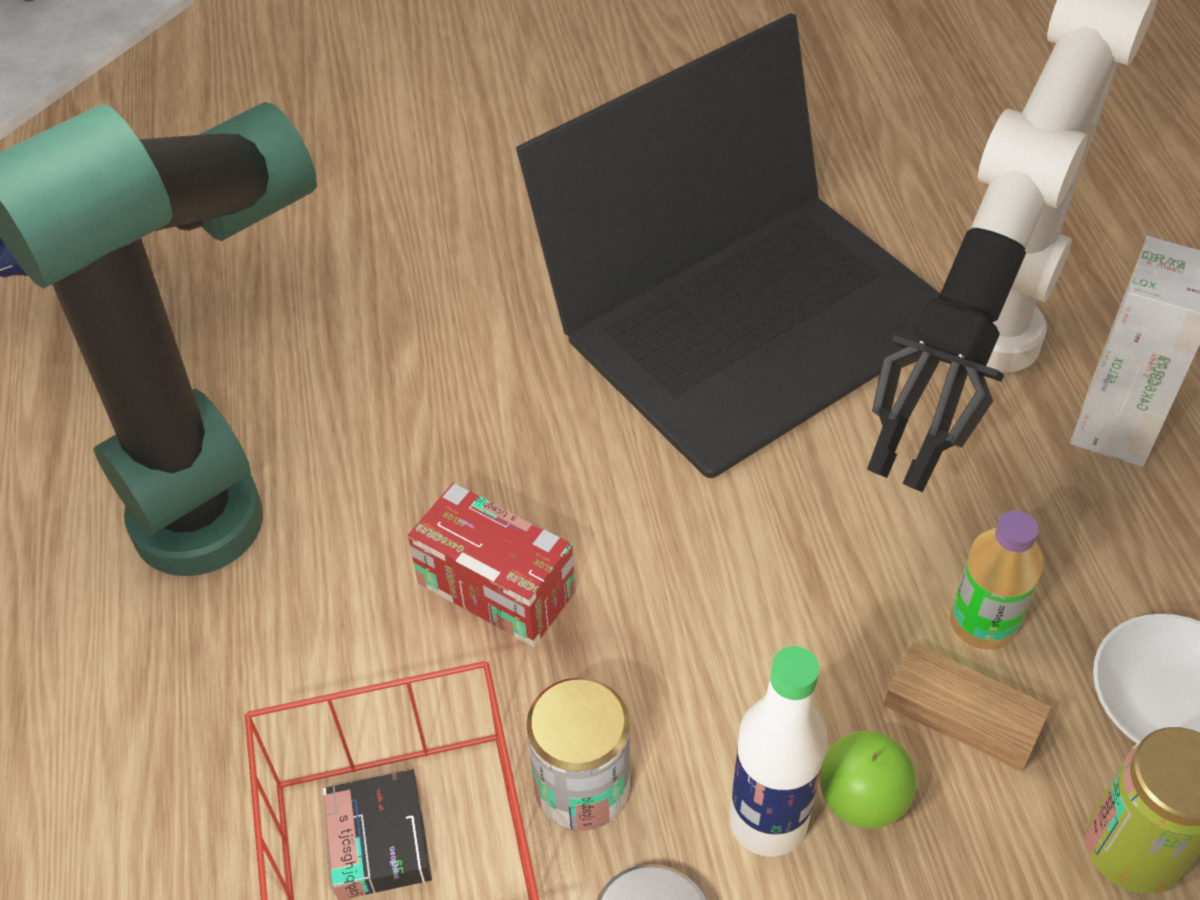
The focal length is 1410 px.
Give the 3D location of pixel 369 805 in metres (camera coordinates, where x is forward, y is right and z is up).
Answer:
(1.062, -0.173, -0.267)

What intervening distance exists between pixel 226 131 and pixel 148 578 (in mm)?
390

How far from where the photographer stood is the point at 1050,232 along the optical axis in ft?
4.064

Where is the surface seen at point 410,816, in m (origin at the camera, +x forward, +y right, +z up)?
(1.056, -0.141, -0.274)

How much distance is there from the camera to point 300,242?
1.484 m

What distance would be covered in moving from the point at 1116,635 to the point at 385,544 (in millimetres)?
618

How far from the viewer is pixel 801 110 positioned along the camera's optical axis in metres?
1.433

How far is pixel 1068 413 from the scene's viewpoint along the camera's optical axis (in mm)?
1320

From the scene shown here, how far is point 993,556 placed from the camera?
108.9 cm

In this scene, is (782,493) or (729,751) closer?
(729,751)

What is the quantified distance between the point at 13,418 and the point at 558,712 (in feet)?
2.155

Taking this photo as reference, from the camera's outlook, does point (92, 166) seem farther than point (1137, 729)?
No

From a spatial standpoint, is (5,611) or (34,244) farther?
(5,611)

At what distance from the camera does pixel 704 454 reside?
128.3 centimetres

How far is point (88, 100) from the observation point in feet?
5.381

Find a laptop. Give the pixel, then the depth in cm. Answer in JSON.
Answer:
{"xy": [714, 253], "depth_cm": 144.4}

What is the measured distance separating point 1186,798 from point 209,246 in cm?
106.4

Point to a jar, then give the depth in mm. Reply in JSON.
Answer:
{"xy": [1150, 814], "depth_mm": 954}

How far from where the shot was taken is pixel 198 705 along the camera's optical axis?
114.7cm
